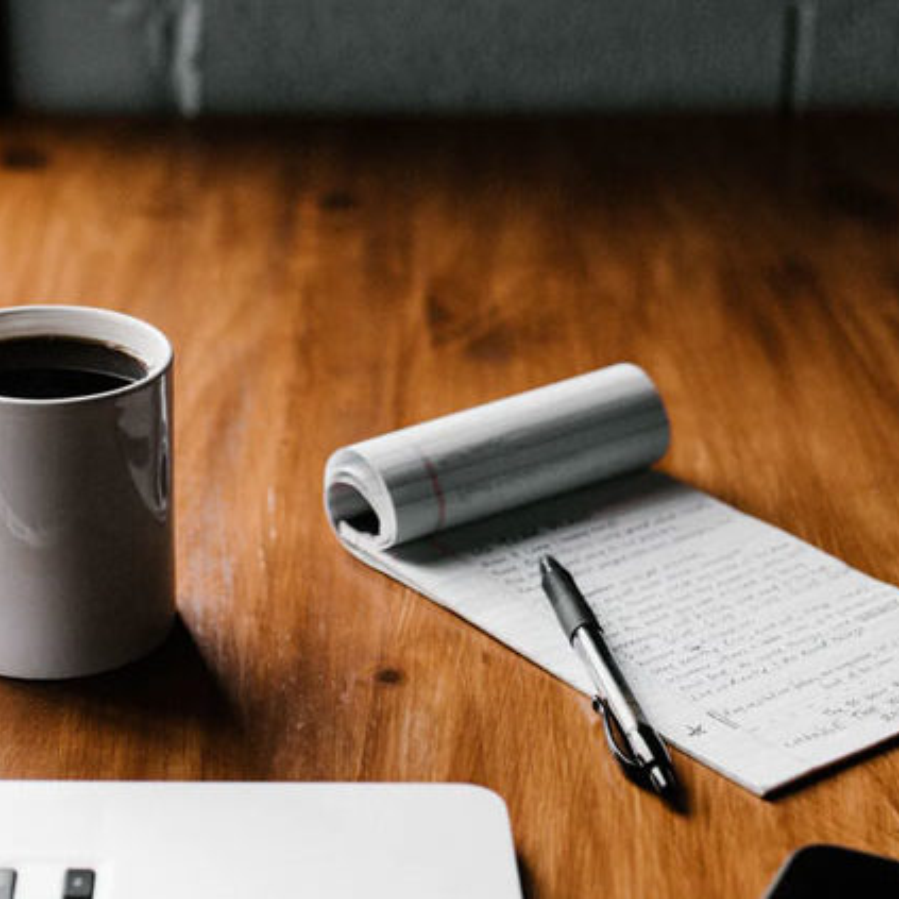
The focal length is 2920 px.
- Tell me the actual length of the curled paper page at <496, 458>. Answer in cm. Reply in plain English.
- The longest side of the curled paper page at <496, 458> is approximately 11.5 centimeters.
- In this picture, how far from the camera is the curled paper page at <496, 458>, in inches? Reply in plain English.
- The curled paper page at <496, 458> appears at a camera distance of 37.5 inches.
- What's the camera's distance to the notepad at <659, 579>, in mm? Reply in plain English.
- The distance between the lens and the notepad at <659, 579> is 917 millimeters.
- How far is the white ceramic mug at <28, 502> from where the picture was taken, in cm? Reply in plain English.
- The camera is separated from the white ceramic mug at <28, 502> by 81.6 centimeters.
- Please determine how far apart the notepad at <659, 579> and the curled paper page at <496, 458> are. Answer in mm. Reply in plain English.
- distance from the notepad at <659, 579> to the curled paper page at <496, 458> is roughly 72 millimeters
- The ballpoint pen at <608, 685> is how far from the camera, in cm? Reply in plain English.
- The range from the camera to the ballpoint pen at <608, 685> is 83.8 centimeters.
